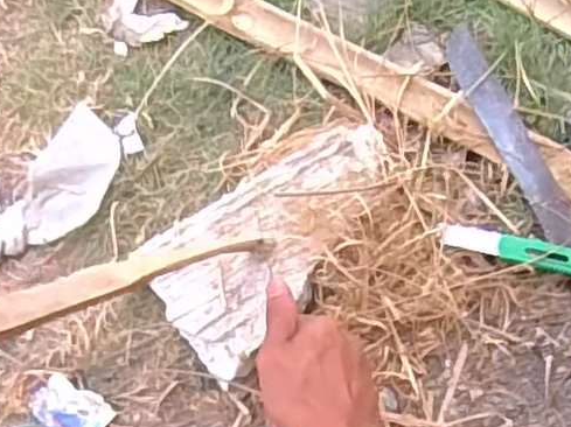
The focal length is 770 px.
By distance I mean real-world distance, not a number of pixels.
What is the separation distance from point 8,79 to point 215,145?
20.8 cm

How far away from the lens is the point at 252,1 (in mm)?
733

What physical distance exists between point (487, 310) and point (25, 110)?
0.455 metres

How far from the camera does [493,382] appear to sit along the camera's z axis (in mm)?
612

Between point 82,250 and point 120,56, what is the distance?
0.613 ft

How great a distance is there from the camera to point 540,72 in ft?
2.199

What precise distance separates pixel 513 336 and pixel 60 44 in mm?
494

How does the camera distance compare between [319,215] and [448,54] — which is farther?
[448,54]

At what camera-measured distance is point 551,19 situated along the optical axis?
66.7 centimetres

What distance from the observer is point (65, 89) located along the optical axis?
73.3 centimetres

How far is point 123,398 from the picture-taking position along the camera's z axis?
0.652m

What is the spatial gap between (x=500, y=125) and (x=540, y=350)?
0.196m

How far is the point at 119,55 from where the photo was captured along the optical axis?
0.744m

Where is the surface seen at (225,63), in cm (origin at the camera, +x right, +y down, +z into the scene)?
(-5.3, -13.7, 72.4)

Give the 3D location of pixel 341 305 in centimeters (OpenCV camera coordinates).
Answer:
(4.6, 7.4, 61.4)

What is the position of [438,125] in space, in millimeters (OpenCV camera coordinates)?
(133, -76, 657)

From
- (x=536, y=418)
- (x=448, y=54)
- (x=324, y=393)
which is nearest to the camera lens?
(x=324, y=393)

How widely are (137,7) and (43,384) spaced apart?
14.03 inches

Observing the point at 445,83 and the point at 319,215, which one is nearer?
the point at 319,215

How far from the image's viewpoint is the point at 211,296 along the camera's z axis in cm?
60.6

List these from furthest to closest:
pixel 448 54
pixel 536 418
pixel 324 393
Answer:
pixel 448 54 > pixel 536 418 > pixel 324 393

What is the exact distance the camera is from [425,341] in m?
0.622

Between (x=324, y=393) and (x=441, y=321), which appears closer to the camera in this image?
(x=324, y=393)
